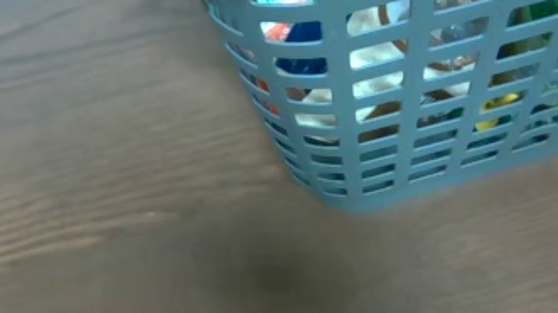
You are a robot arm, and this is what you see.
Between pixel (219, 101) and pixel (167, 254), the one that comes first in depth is pixel (167, 254).
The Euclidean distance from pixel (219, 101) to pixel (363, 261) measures 19.7 cm.
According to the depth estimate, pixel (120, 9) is 58.5 cm from the camera.
